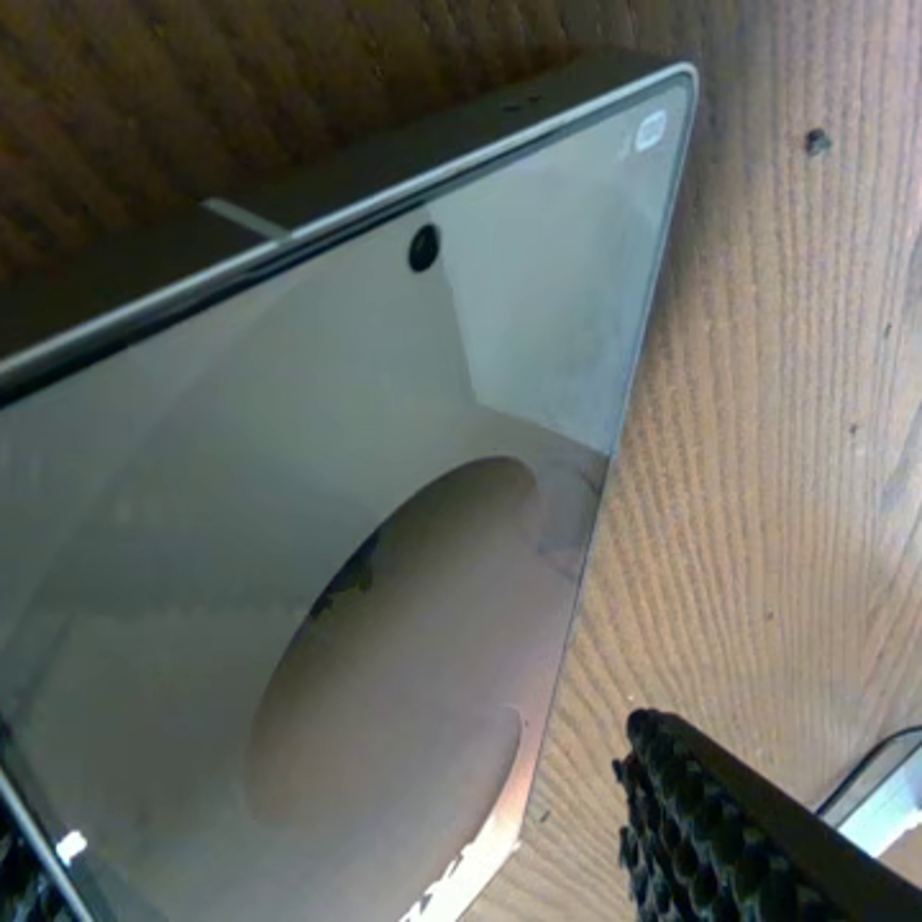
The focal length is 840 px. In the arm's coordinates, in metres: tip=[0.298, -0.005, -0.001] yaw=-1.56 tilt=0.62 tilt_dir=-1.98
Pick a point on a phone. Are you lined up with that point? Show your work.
Phone: pixel (201, 477)
Spot straight below the gripper: (356, 732)
Gap right in the picture ≈ -0.014 m
Gap up in the picture ≈ 0.046 m
Picture right, in the arm's axes = (cos(yaw), sin(yaw)) = (cos(-1.56), sin(-1.56)) = (0.011, -1.000)
Picture up, in the arm's axes = (-sin(yaw), cos(yaw)) = (1.000, 0.011)
Move = gap right · picture right + gap up · picture up = -0.014 · (0.011, -1.000) + 0.046 · (1.000, 0.011) = (0.046, 0.015) m
Target = tip + move = (0.298, -0.005) + (0.046, 0.015) = (0.344, 0.010) m
Distance to move = √(0.046² + 0.015²) = 0.048 m
Lined up (within 0.02 m)? 0.048 ≥ 0.02, so no
